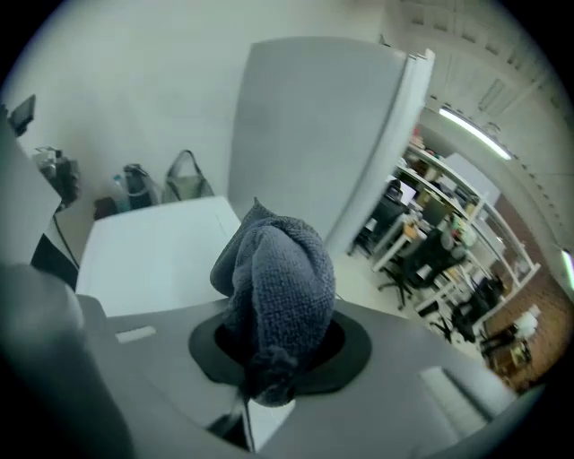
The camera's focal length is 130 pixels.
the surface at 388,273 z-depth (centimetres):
159.0
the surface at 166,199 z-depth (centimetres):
42.1
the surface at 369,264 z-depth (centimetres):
172.3
